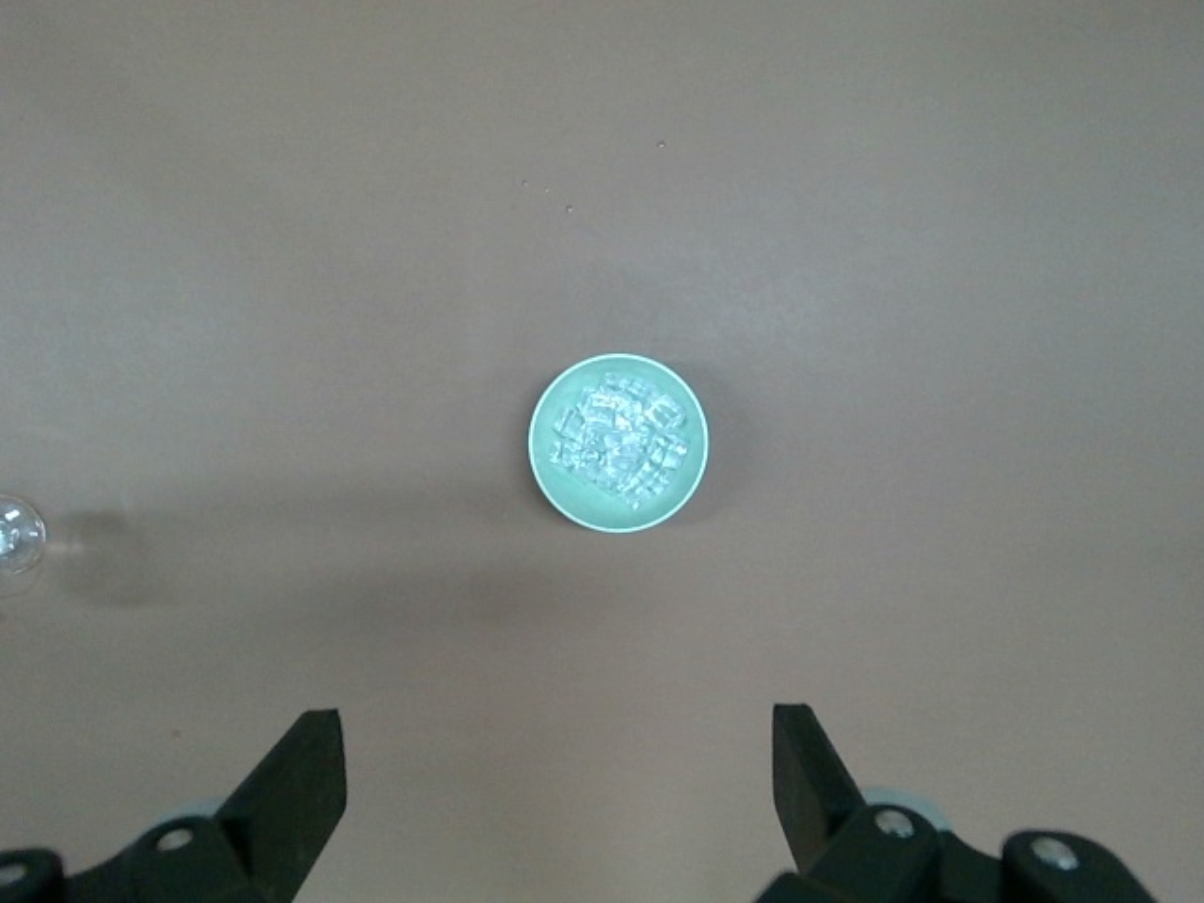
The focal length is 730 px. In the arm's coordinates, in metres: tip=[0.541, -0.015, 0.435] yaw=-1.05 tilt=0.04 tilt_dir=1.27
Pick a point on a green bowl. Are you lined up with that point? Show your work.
Green bowl: at (574, 497)
Spot straight below the gripper: (602, 484)
Gap right in the image ≈ -0.022 m
Gap up in the image ≈ -0.010 m
Image right, in the arm's axes = (cos(yaw), sin(yaw)) = (cos(-1.05), sin(-1.05)) = (0.498, -0.867)
Image up, in the arm's axes = (-sin(yaw), cos(yaw)) = (0.867, 0.498)
Move = gap right * image right + gap up * image up = -0.022 * (0.498, -0.867) + (-0.010) * (0.867, 0.498) = (-0.020, 0.014) m
New position = tip + move = (0.541, -0.015) + (-0.020, 0.014) = (0.521, -0.001) m
Distance to move = sqrt((-0.020)^2 + 0.014^2) = 0.024 m
Lined up (within 0.02 m)? 0.024 >= 0.02, so no
